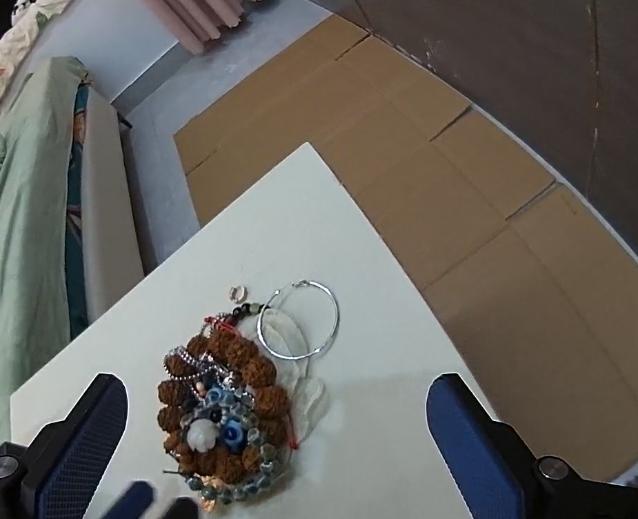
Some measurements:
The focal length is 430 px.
Find the distance between point 394,39 and point 312,134. Use cm. Number only. 32.3
Estimate, in the real 3D scene, the distance from point 241,165 to point 78,235. Use cm. Number only. 45.7
So how far away from us is point 394,39 in this picture? Use cm. Number only. 93.9
If I'm looking through this camera, how far away is point 154,484? Use cm. Number only. 25.0
between point 78,235 and point 503,62 which is further from camera point 78,235
